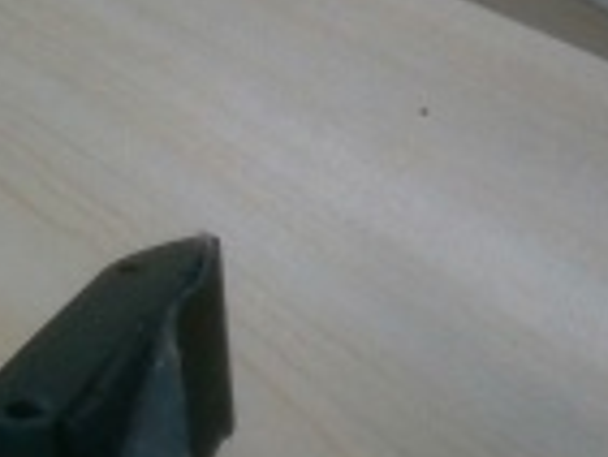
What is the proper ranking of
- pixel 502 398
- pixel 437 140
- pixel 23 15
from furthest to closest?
pixel 23 15 > pixel 437 140 > pixel 502 398

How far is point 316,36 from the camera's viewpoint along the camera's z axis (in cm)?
16.9

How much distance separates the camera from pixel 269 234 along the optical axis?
0.154 metres

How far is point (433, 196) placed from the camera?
0.148 meters

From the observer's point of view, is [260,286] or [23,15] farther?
[23,15]

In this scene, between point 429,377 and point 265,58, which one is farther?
point 265,58

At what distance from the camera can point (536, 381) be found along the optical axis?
131 mm

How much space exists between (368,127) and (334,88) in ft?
0.035

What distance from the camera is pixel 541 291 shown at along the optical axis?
0.446 ft

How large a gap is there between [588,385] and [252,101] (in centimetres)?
7.6

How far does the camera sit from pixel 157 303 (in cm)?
8.4

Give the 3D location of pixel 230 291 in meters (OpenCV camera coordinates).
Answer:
(-0.011, 0.010, 0.152)

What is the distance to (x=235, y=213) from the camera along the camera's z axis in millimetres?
158

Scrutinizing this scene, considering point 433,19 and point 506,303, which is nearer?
point 506,303

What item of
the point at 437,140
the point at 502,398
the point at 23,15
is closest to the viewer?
the point at 502,398

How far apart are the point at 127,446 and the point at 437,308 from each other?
0.237 ft

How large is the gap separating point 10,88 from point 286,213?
6.3cm

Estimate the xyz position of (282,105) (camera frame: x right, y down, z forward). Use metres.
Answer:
(-0.003, -0.021, 0.164)

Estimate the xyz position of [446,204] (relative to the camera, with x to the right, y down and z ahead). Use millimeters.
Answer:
(23, -4, 147)

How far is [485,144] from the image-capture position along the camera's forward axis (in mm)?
149

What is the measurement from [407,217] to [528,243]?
20 millimetres

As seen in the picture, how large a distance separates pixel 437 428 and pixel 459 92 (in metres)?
0.056

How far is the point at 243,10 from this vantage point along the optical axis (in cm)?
17.6
